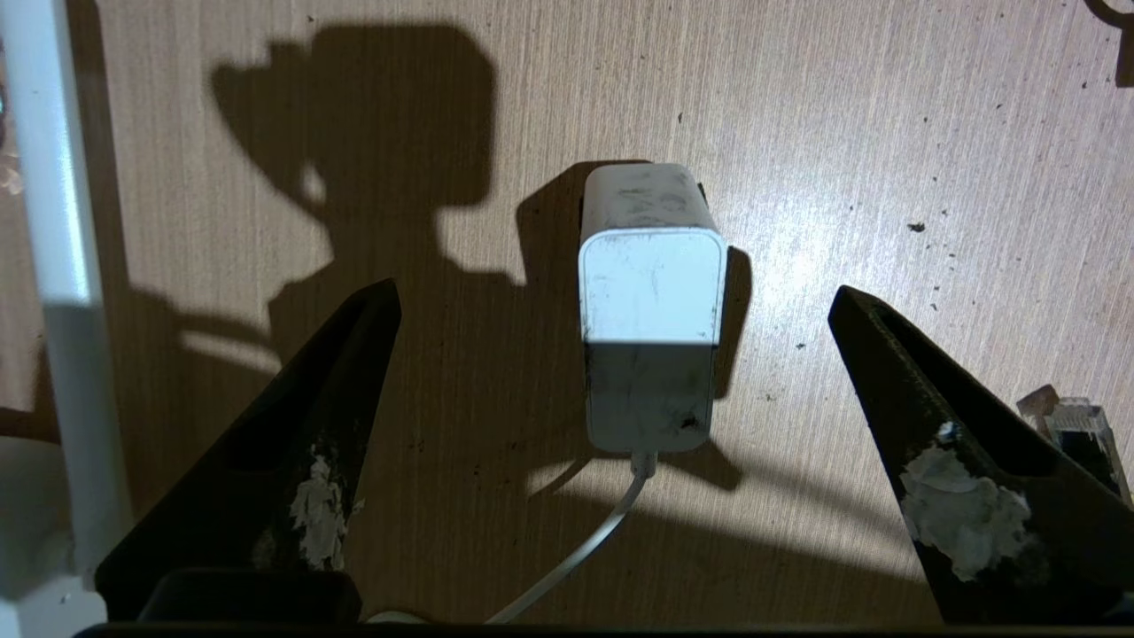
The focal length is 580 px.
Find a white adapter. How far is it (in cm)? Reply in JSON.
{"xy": [656, 249], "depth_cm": 10.7}
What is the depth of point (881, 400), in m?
0.104
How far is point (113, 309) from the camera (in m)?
0.175
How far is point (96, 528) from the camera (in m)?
0.171
